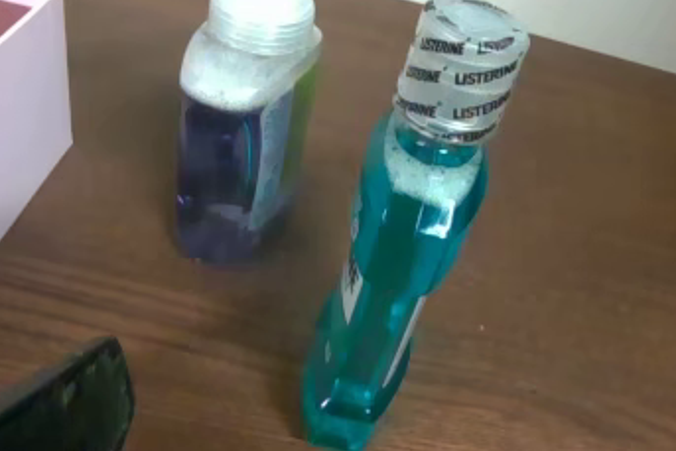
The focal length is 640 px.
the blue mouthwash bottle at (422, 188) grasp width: 3.6 centimeters.
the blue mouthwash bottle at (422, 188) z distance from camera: 18.4 centimeters.
